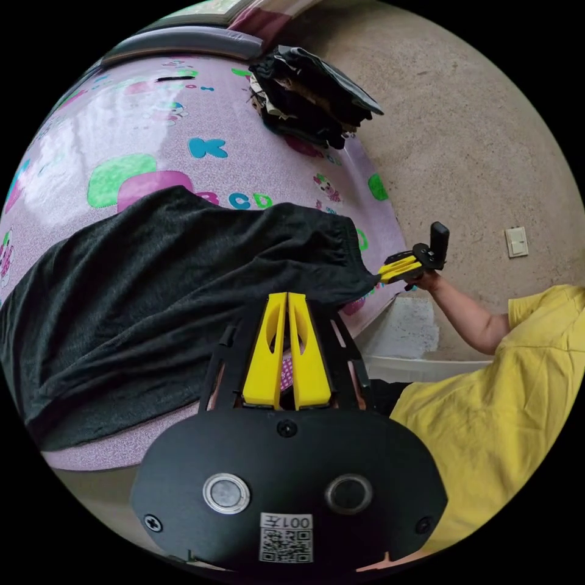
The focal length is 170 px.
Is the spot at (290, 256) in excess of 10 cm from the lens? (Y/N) Y.
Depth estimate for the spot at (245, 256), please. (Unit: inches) That's 10.2 in.
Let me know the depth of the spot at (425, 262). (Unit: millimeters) I'd say 305 mm.
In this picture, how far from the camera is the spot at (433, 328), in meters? It's about 0.631 m away.
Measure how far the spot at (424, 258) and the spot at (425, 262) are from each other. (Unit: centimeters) 1.6 cm
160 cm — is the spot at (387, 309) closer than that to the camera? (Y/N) Y.
